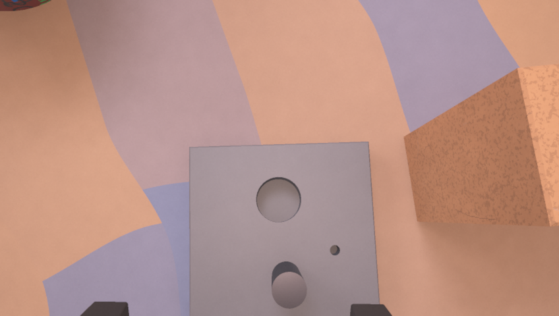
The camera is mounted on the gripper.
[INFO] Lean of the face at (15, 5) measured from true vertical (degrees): 12°
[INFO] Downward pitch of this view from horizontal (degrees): 81°
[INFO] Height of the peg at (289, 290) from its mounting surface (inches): 1 inch
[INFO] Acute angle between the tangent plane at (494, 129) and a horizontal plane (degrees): 90°
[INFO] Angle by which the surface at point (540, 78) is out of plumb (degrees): 90°
